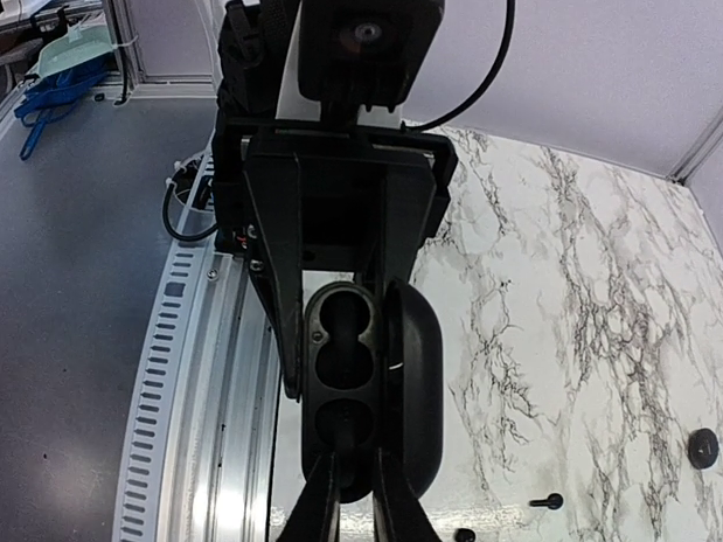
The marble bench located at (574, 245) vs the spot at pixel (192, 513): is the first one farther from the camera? Yes
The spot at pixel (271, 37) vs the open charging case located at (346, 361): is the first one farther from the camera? Yes
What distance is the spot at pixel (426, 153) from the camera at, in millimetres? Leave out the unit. 162
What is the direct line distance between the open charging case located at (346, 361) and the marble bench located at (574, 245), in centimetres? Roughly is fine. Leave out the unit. 44
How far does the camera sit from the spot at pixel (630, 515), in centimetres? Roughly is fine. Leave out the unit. 29
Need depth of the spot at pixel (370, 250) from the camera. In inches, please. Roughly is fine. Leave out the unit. 6
